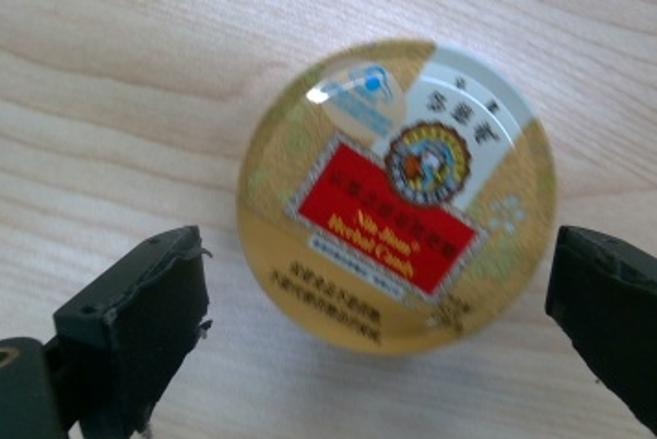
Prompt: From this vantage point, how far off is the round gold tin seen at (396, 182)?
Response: Around 0.084m

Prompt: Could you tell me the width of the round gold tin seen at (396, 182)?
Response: Around 0.068m

